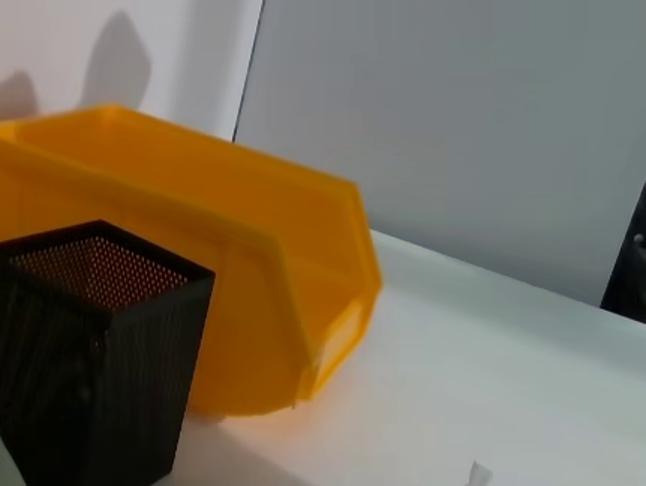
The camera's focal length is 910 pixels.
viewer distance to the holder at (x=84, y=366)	0.371 m
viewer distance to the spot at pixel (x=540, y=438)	0.581 m
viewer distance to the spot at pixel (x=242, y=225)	0.457 m
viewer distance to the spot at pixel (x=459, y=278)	0.831 m
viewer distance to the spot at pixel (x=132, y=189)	0.470 m
